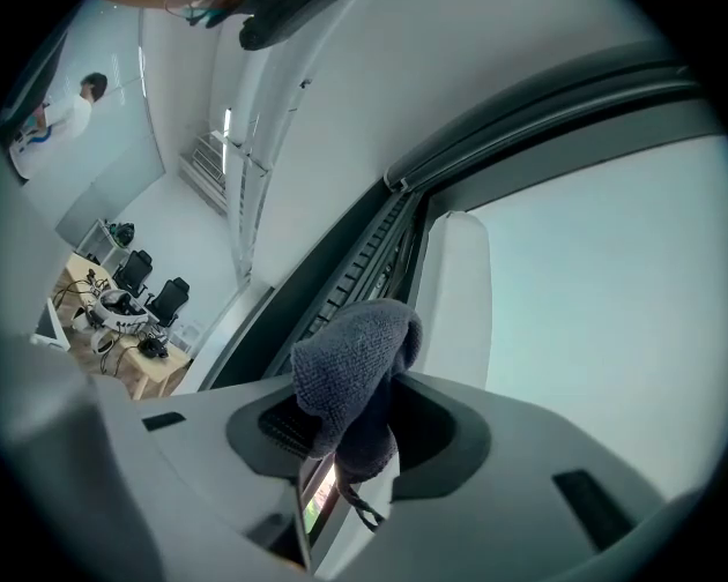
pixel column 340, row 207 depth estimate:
47.4 cm
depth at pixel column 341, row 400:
6.5 cm
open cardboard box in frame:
false
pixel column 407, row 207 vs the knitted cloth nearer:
the knitted cloth
